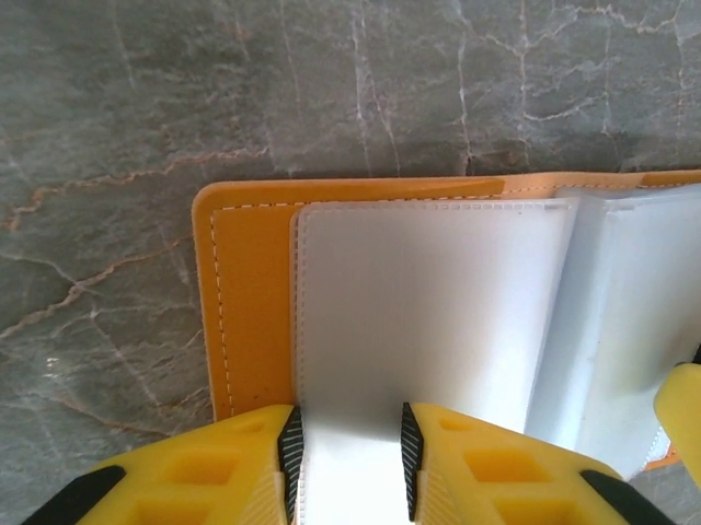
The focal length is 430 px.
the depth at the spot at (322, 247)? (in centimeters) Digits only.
7.7
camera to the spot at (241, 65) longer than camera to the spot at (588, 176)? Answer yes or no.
No
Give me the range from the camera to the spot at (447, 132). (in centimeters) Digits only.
8.6
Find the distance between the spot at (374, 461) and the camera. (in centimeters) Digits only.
9.8
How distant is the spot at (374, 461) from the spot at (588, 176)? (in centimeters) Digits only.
7.9
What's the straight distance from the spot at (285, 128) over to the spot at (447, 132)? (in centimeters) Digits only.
3.3
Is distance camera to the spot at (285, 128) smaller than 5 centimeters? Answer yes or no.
No
